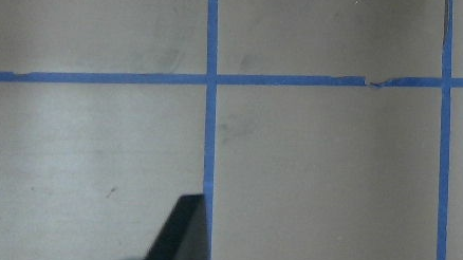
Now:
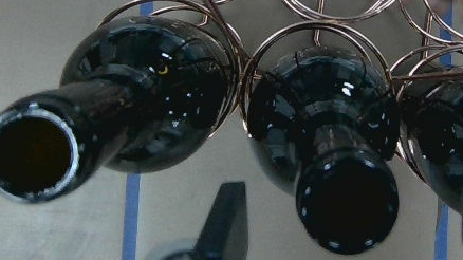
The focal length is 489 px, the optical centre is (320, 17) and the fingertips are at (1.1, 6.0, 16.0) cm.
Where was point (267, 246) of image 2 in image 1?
[316, 59]
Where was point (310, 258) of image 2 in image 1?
[348, 66]
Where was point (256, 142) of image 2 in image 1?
out of view
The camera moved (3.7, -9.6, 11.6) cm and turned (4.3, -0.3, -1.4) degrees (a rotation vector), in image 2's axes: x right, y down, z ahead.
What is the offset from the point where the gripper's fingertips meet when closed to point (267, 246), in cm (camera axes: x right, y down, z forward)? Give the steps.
Same point in image 1: (316, 59)
Lens distortion: small
Corrected for the turn = (316, 59) rotated by (-4.3, 0.3, 1.4) degrees = (317, 96)
Parallax in y = 96 - 246 = -150 px
Pixels from centre = 96 - 17 = 79 px
Depth = (focal length × move down - pixels from centre × move ahead) / parallax = (489 × (-9.6) - 79 × 11.6) / (-150) = (-4694.4 - 916.4) / (-150) = -5610.8 / (-150) = 37.4 cm
Right of the camera = (x - centre x) × depth / focal length = (267 - 320) × 37.4 / 489 = -4.1 cm
Down from the camera = (y - centre y) × depth / focal length = (246 - 17) × 37.4 / 489 = 17.5 cm
From the fingertips = (right, down, depth) - fingertips = (-4.1, 17.5, 37.4) - (1.1, 6.0, 16.0) = (-5.2, 11.5, 21.4) cm
If I closed now, would that point be between the fingertips? no
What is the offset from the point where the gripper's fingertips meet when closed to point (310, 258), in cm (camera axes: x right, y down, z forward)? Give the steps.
Same point in image 1: (348, 66)
Lens distortion: small
Corrected for the turn = (348, 66) rotated by (-4.3, 0.3, 1.4) degrees = (349, 104)
Parallax in y = 104 - 258 = -154 px
Pixels from centre = 104 - 17 = 87 px
Depth = (focal length × move down - pixels from centre × move ahead) / parallax = (489 × (-9.6) - 87 × 11.6) / (-154) = (-4694.4 - 1009.2) / (-154) = -5703.6 / (-154) = 37.0 cm
Right of the camera = (x - centre x) × depth / focal length = (310 - 320) × 37.0 / 489 = -0.8 cm
Down from the camera = (y - centre y) × depth / focal length = (258 - 17) × 37.0 / 489 = 18.2 cm
From the fingertips = (right, down, depth) - fingertips = (-0.8, 18.2, 37.0) - (1.1, 6.0, 16.0) = (-1.9, 12.2, 21.0) cm
If I closed now, would that point be between the fingertips? no
